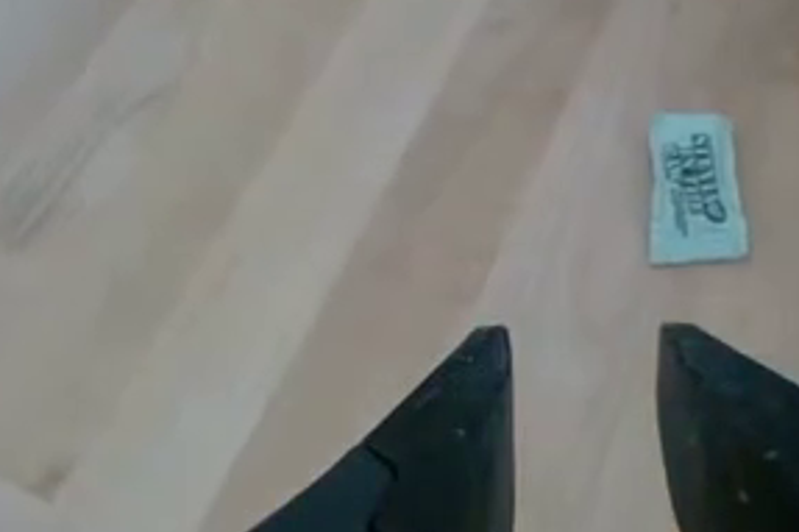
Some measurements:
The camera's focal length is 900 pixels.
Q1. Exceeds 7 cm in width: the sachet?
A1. No

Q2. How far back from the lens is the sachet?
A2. 30.6 cm

